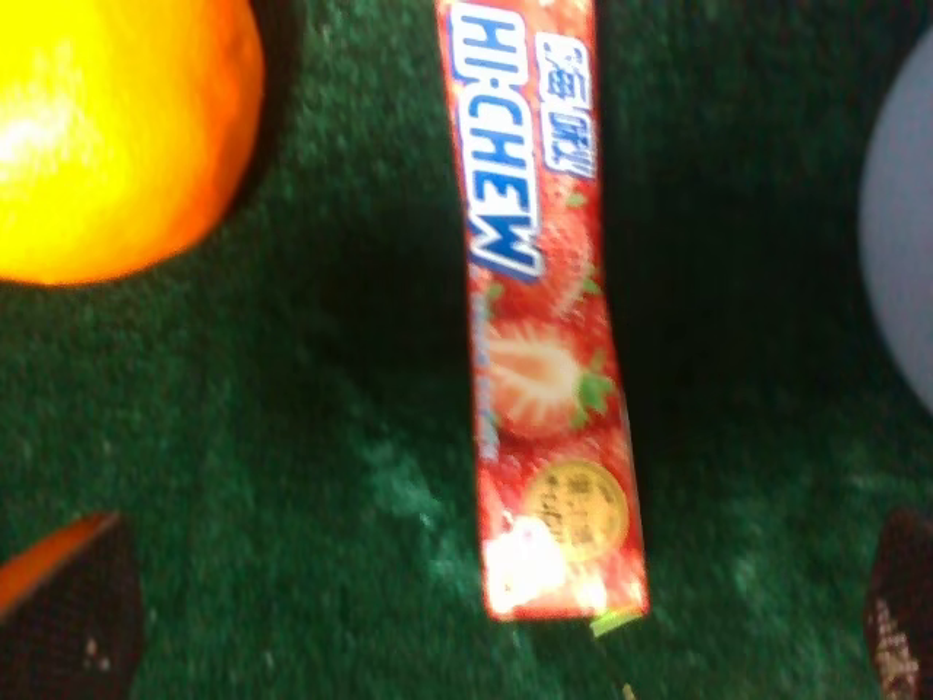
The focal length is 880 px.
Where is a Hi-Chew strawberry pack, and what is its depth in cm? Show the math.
Pixel: (540, 323)
Endpoints: (470, 321), (606, 309)
Span in the image = sqrt((606 - 470)**2 + (321 - 309)**2) = 137 px
Real span ~ 2.5 cm
Distance from the camera = focal length * real span / span in the image = 880 * 2.5 / 137 = 16.1 cm
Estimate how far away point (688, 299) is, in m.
0.18
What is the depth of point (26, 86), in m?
0.13
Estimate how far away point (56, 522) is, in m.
0.19
